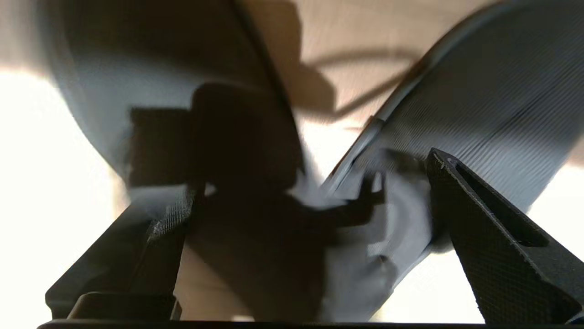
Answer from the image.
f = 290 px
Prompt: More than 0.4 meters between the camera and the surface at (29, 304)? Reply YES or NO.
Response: NO

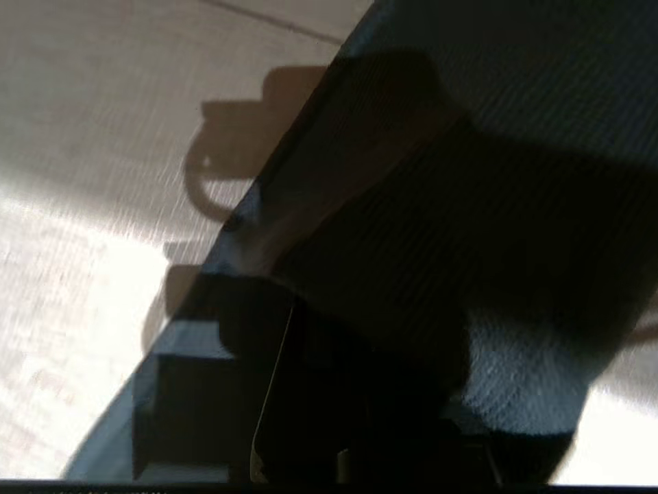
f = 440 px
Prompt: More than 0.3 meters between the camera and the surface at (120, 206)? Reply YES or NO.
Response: NO

